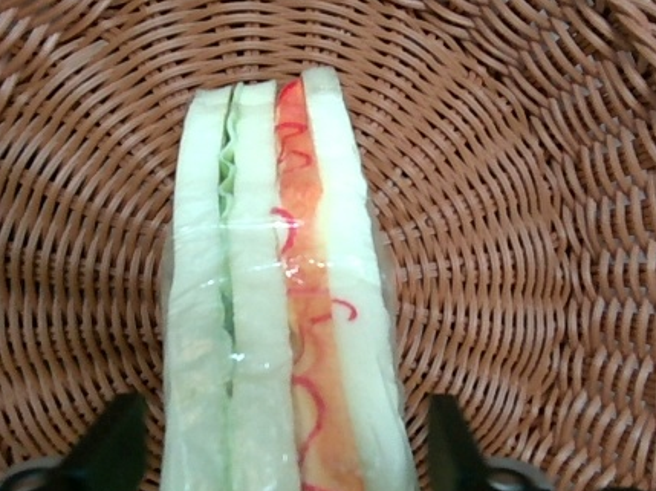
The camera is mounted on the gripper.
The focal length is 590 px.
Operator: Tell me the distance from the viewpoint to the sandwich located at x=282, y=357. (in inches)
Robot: about 5.2 inches
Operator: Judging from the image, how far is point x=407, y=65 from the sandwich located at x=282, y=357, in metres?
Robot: about 0.125 metres
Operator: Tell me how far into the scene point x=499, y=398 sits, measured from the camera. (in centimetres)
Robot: about 22.2 centimetres
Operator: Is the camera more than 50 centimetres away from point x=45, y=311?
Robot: nope
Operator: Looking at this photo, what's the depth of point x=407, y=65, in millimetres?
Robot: about 210 millimetres
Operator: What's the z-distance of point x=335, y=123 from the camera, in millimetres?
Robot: about 163 millimetres
